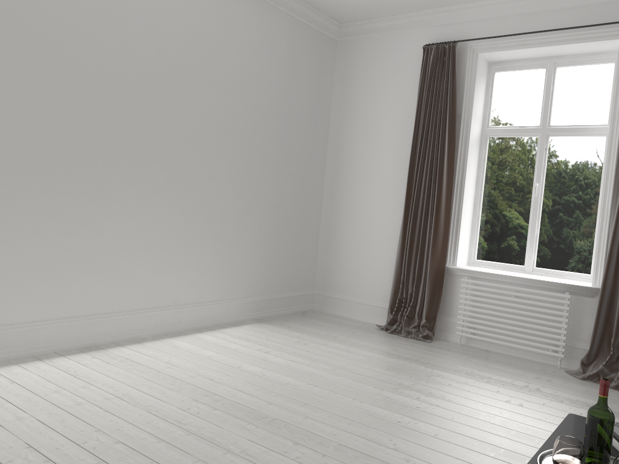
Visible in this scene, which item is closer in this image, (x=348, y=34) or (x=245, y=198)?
(x=245, y=198)

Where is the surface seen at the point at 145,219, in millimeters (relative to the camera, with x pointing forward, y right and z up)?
(3990, -1217, 92)

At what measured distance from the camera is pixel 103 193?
12.1ft

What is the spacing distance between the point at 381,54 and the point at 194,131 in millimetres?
2202

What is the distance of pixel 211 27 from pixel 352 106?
1796 millimetres

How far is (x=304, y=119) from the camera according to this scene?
538cm

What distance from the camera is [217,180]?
178 inches

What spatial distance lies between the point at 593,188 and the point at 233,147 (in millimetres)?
3084

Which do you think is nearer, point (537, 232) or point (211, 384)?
point (211, 384)

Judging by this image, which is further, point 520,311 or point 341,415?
point 520,311

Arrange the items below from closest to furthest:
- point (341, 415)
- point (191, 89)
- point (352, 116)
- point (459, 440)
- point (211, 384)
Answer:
point (459, 440) → point (341, 415) → point (211, 384) → point (191, 89) → point (352, 116)

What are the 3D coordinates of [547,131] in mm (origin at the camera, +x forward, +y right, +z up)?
(4728, 2103, 888)

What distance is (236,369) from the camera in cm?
349

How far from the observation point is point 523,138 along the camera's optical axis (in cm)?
489

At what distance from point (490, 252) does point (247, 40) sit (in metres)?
2.93

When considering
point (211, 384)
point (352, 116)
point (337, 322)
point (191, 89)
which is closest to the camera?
point (211, 384)

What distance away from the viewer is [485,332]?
4592 millimetres

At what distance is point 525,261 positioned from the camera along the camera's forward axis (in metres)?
4.83

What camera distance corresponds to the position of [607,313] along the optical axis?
4057 mm

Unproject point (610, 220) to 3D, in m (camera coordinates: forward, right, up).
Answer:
(4.08, 2.29, 0.09)

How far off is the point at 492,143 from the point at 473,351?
76.4 inches

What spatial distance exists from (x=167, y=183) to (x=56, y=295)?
3.75 ft

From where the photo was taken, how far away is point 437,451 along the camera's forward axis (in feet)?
8.28
